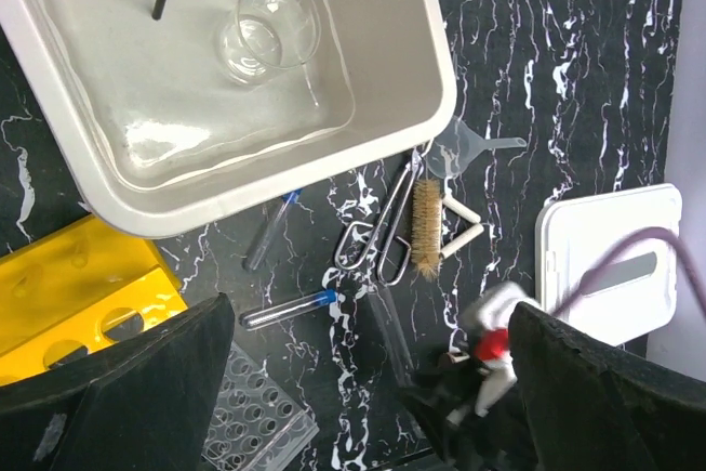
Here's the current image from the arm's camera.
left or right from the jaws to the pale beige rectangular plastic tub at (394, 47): right
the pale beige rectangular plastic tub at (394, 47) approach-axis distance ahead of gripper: 21.4 centimeters
